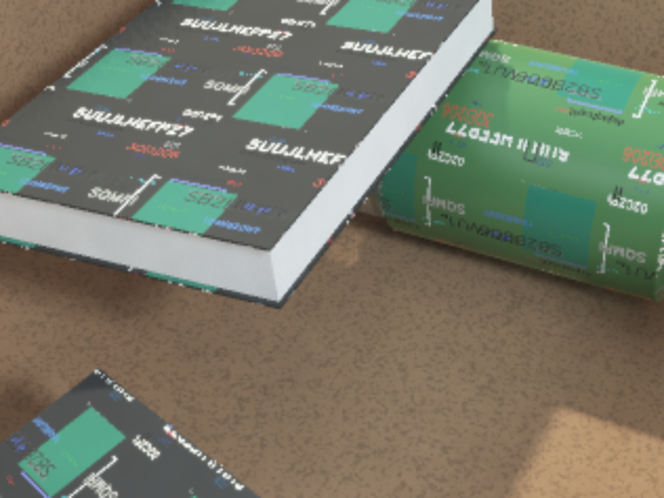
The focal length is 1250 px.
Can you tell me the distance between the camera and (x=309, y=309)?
471mm

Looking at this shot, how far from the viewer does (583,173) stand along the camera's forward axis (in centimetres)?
43.1

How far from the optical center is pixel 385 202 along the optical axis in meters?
0.471

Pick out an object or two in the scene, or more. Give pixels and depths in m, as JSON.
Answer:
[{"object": "book", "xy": [227, 122], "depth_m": 0.394}, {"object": "jar", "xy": [564, 169], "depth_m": 0.433}]

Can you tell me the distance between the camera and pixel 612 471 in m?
0.405

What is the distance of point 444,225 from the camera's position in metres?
0.466

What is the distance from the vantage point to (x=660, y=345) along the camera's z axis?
1.487ft
